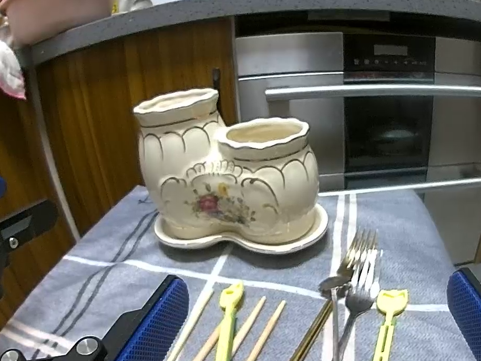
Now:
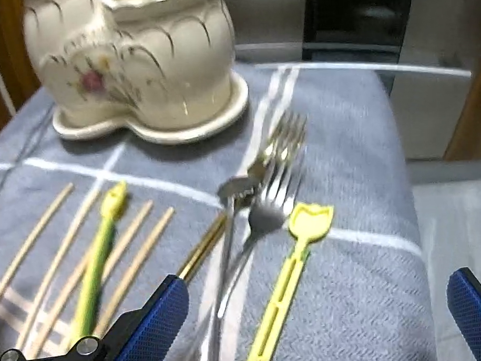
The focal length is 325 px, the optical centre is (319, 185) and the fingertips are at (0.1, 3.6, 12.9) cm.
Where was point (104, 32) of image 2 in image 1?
[223, 164]
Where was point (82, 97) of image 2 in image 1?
[195, 214]
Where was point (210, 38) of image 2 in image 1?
[308, 175]
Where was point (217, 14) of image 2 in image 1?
[310, 158]
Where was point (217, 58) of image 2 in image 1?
[312, 189]
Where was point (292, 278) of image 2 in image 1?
[388, 337]
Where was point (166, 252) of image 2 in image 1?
[285, 331]
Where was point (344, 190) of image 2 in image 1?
[411, 279]
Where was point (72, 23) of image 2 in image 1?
[193, 153]
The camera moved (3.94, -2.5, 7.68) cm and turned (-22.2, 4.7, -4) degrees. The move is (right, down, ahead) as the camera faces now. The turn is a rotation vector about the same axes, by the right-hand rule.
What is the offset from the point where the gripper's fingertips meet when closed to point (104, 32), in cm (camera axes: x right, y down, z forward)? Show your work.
Same point in image 1: (223, 164)
Lens distortion: too large to triangulate
Estimated depth ≈ 15.8 cm
Right of the camera ≈ -13.9 cm
Down from the camera ≈ -9.9 cm
From the fingertips = (right, down, depth) − fingertips = (-13.9, -9.9, 15.8) − (0.1, 3.6, 12.9) = (-14.0, -13.5, 2.9) cm
Would the fingertips close on that exact spot? no
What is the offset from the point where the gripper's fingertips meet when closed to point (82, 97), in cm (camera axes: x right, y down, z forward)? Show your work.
Same point in image 1: (195, 214)
Lens distortion: too large to triangulate
Estimated depth ≈ 18.7 cm
Right of the camera ≈ -17.5 cm
Down from the camera ≈ -6.6 cm
From the fingertips = (right, down, depth) − fingertips = (-17.5, -6.6, 18.7) − (0.1, 3.6, 12.9) = (-17.6, -10.2, 5.8) cm
Would the fingertips close on that exact spot? no
